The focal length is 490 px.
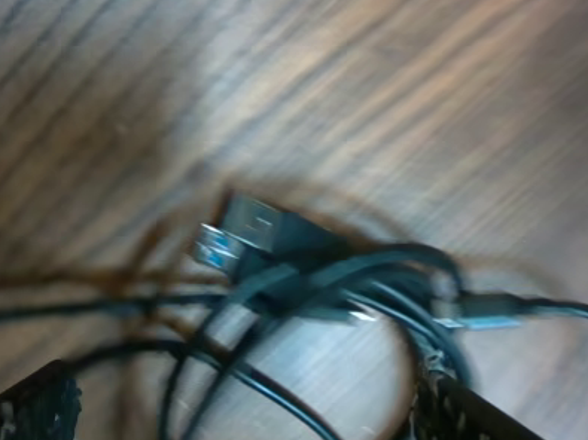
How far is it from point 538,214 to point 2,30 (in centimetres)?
18.2

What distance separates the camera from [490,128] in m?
0.17

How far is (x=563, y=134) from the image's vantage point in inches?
7.03

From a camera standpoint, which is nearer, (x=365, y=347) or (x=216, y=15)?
(x=216, y=15)

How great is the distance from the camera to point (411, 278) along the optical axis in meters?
0.17

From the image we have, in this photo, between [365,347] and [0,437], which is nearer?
[0,437]

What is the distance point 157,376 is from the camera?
0.15 m

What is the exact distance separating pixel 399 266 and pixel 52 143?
0.11 meters

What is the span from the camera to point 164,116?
5.00 inches

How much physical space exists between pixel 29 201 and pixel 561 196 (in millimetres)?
181

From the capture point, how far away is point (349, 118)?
14.7 centimetres

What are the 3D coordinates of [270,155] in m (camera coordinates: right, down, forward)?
(-0.007, -0.019, 0.141)

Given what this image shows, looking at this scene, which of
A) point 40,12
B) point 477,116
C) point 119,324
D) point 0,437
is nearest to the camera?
point 0,437

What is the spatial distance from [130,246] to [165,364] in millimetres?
42

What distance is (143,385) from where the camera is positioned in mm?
150

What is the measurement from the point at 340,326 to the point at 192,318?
52 millimetres

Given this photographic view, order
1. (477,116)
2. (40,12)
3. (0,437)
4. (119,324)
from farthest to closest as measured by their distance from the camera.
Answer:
1. (477,116)
2. (119,324)
3. (40,12)
4. (0,437)

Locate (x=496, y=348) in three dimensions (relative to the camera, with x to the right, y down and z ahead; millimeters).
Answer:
(81, 52, 202)

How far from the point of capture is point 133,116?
0.12 meters

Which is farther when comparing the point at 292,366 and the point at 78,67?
the point at 292,366

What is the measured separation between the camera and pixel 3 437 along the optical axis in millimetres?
65

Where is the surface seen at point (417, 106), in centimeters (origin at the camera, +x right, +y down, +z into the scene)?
(3.8, -3.5, 15.4)

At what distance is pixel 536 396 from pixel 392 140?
14.4 cm
